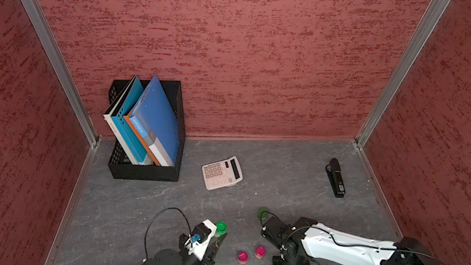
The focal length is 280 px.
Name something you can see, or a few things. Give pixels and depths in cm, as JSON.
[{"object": "pink paint jar", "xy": [243, 257], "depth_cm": 88.0}, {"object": "orange spine book", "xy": [141, 138], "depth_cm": 93.2}, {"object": "teal book", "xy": [115, 114], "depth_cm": 86.9}, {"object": "black stapler", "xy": [332, 169], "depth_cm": 109.7}, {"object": "black mesh file holder", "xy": [120, 164], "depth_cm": 114.6}, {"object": "pink calculator", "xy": [227, 172], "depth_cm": 108.7}]
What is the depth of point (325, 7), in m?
0.844
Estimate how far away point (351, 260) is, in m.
0.527
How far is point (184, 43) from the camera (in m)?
0.932
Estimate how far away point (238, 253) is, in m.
0.896
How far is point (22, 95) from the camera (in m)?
0.821
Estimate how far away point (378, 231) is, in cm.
96.2
